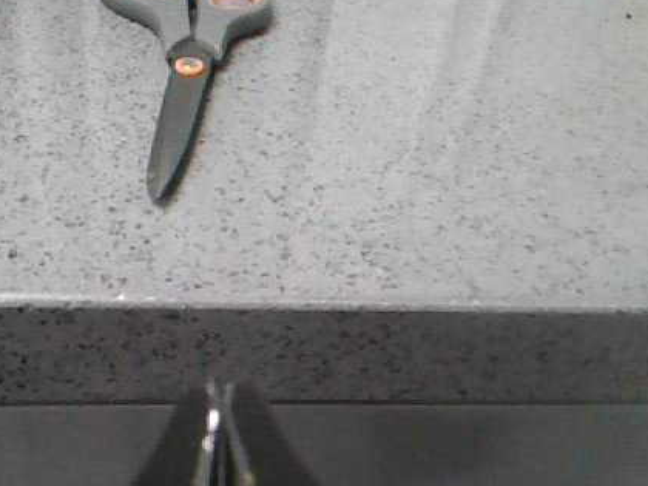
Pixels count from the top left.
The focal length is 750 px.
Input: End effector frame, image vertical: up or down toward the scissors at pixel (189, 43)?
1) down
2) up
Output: 2)
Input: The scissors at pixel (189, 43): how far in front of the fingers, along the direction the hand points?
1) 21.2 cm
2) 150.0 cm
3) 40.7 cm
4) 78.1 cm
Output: 1)
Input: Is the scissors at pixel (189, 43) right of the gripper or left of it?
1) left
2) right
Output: 1)
